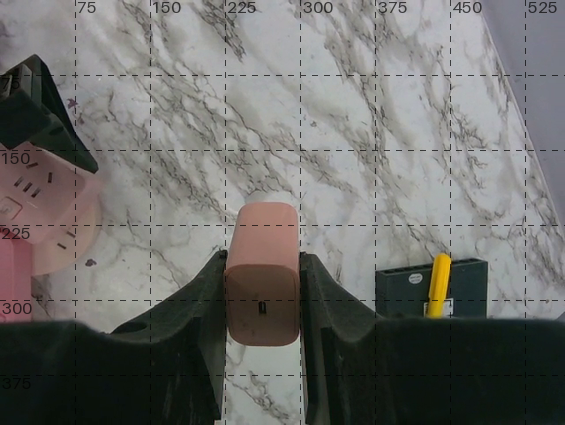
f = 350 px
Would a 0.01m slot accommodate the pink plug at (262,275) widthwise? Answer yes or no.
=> no
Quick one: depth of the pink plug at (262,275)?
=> about 0.120m
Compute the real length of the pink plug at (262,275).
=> about 0.061m
